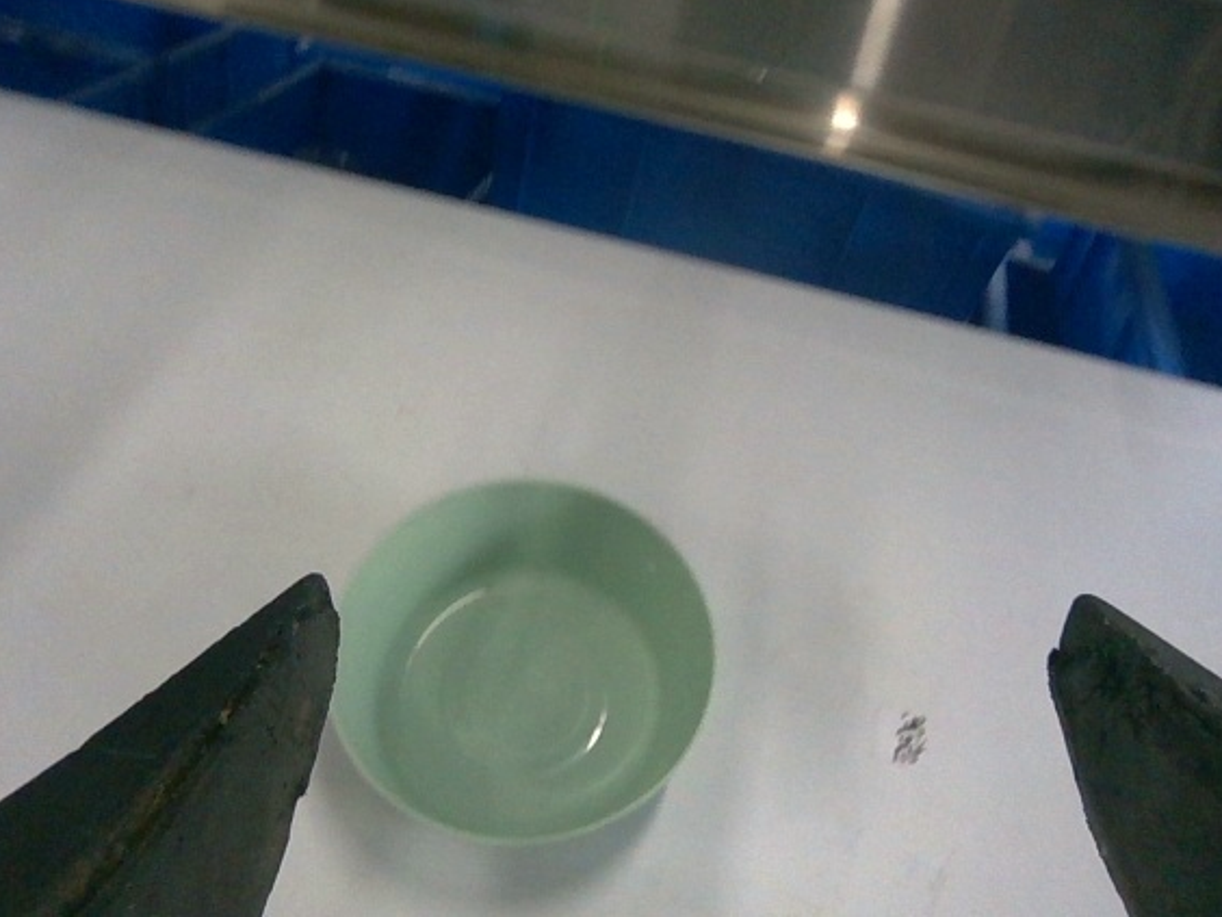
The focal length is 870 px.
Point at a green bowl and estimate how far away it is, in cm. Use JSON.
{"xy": [523, 660], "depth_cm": 31.8}
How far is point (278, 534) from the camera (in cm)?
34.2
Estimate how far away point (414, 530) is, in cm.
30.7
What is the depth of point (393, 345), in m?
0.418
